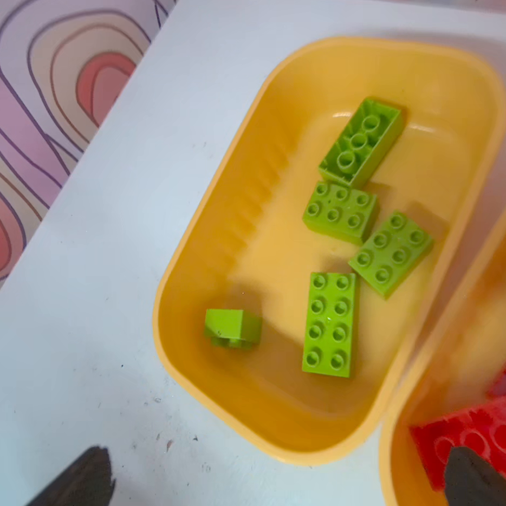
Query: Within the camera frame, is the short green lego located at <230, 326> situated up or down from the green brick located at <367, 137>? Format: JSON
Result: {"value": "down"}
Query: Is the green brick located at <367, 137> less than 20mm in width? Format: JSON
Result: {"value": false}
Query: Answer right or left: where is the short green lego located at <230, 326> relative to the green brick located at <367, 137> in the photo? Format: JSON
Result: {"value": "left"}
